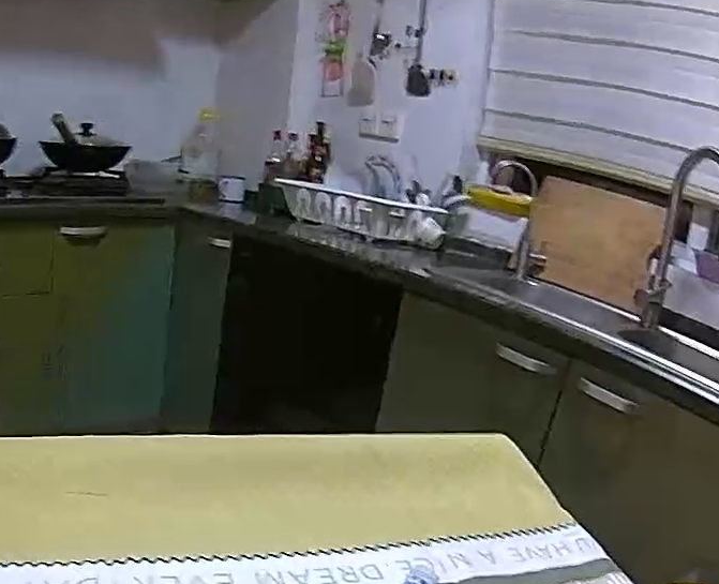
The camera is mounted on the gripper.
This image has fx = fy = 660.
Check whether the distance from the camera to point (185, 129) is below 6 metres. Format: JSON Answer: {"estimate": true}
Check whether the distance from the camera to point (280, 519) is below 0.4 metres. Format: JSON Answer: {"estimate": false}
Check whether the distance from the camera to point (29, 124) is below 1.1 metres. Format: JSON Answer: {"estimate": false}
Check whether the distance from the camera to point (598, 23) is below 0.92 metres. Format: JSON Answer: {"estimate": false}
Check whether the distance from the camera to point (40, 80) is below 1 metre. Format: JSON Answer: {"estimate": false}
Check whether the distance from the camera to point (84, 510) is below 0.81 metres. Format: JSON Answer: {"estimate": true}
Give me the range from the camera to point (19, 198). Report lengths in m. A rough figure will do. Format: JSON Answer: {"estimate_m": 1.7}
